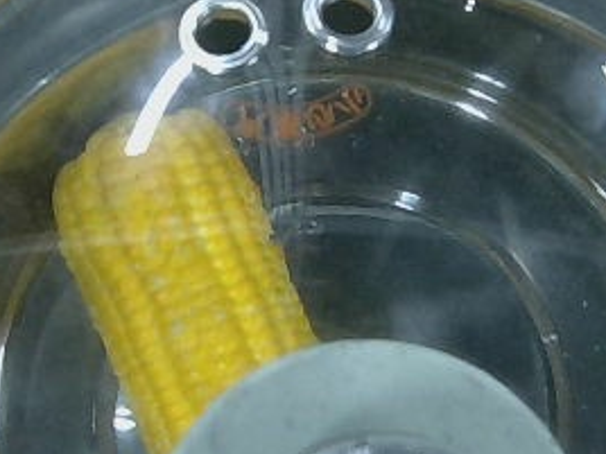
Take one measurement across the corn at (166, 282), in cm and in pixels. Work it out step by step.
Actual span: about 4.7 cm
Edge pixels: (90, 315), (271, 238)
Apparent span = sqrt((271 - 90)^2 + (315 - 238)^2) = 197 px
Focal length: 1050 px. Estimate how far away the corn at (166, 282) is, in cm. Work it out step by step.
Distance from the camera = focal length * actual span / apparent span = 1050 * 4.7 / 197 = 25.1 cm
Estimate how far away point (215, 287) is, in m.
0.24
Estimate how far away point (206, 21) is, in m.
0.21
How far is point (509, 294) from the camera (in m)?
0.27
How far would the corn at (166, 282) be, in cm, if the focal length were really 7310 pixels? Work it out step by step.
Distance from the camera = focal length * actual span / apparent span = 7310 * 4.7 / 197 = 174.4 cm
